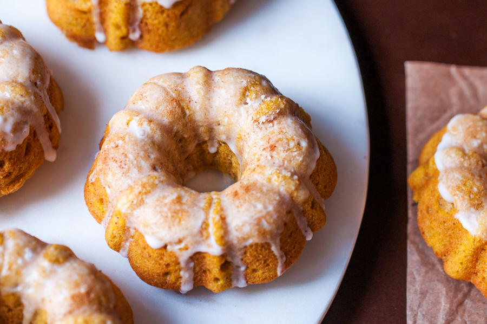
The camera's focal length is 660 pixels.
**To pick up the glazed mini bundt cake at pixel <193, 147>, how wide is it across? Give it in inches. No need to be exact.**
4 inches

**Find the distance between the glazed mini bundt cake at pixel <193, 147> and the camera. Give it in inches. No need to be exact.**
11 inches

